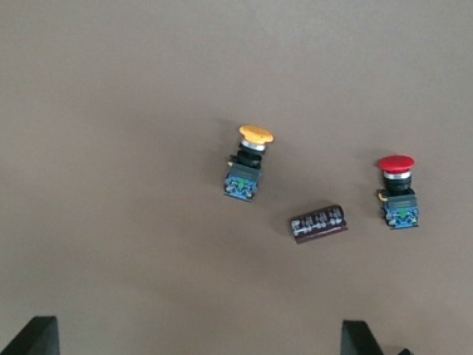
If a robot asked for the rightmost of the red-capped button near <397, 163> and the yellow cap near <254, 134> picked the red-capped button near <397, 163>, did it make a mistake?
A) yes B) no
B) no
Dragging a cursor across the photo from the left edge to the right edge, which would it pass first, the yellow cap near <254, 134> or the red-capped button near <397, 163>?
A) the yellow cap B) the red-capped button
A) the yellow cap
